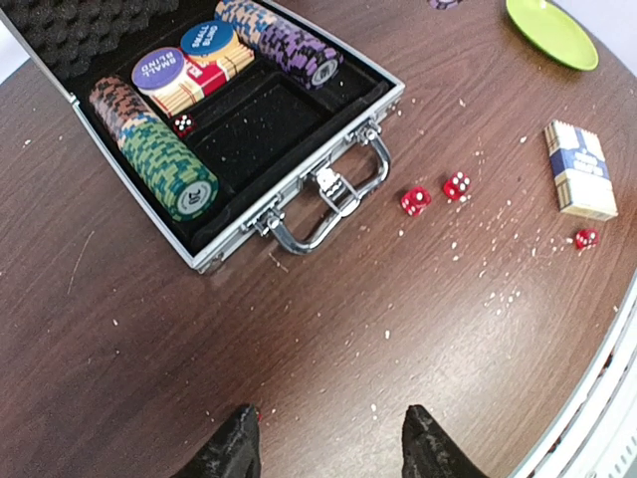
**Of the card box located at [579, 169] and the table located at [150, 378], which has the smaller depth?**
The table is closer.

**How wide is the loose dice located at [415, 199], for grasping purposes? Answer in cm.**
Around 2 cm, I'd say.

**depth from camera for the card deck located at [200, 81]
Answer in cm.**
Looks like 24 cm.

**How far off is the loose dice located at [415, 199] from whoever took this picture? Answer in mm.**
231 mm or so.

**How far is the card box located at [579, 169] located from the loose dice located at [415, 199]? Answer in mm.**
I get 174 mm.

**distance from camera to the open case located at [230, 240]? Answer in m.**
Depth: 0.21 m.

